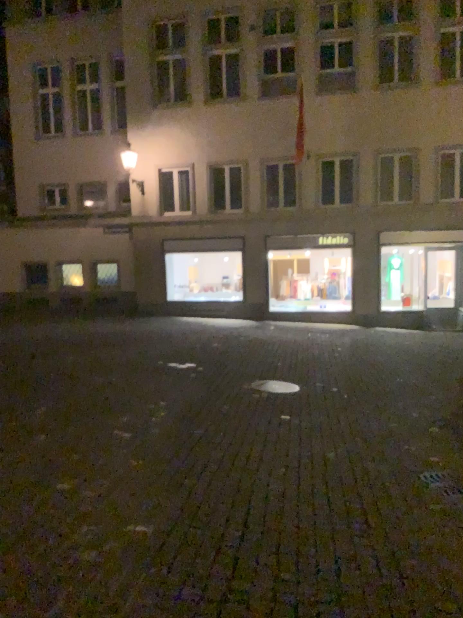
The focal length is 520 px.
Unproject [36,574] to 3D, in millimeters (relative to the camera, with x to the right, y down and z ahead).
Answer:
(-1021, 1430, 2715)

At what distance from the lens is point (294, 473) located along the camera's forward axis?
433 cm

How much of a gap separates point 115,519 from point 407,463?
266cm

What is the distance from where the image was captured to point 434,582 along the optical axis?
2.78m

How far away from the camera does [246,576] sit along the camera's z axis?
110 inches

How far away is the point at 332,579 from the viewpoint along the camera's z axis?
278cm

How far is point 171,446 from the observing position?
16.0 feet

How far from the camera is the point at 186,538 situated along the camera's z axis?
3.16 m

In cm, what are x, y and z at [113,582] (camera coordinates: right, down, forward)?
(-61, 145, 269)

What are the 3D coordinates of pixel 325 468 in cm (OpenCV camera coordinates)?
(82, 143, 446)

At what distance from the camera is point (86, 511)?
3.44 metres

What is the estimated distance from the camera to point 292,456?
475 centimetres

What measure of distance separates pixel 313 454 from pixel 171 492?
1575mm

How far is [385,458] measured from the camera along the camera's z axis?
4.74 metres
